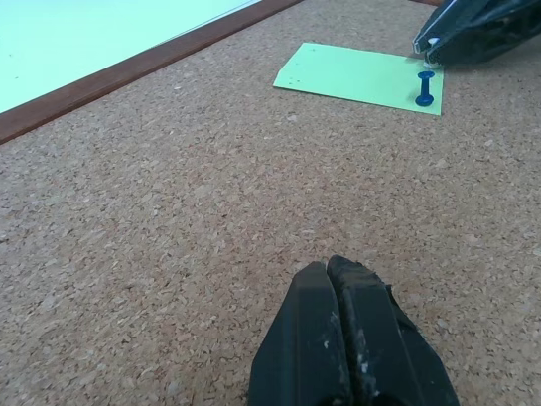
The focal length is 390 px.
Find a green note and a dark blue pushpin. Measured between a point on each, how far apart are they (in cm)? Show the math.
Green note: at (366, 76), depth: about 17.7 cm
Dark blue pushpin: at (426, 98), depth: about 16.0 cm
Offset across the image: about 2.7 cm
Depth offset = 17.7 - 16.0 = 1.7 cm
Total distance = sqrt(offset across the image^2 + depth offset^2) = sqrt(2.7^2 + 1.7^2) = 3.2 cm
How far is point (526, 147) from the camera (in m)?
0.143
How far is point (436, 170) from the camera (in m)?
0.134
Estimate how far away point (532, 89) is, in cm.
17.1
